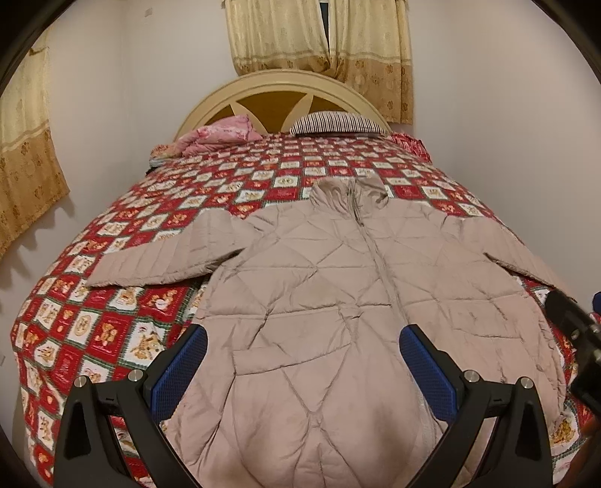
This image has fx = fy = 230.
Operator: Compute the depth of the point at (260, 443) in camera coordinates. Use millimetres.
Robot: 147 millimetres, roughly.
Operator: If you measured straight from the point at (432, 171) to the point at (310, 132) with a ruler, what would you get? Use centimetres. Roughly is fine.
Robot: ~81 centimetres
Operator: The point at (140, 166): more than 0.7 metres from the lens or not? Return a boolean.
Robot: true
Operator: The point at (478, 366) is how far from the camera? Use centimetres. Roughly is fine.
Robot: Around 17 centimetres.
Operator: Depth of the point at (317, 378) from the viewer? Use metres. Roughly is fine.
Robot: 0.19 metres or so.
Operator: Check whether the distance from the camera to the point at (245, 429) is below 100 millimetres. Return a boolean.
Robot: false
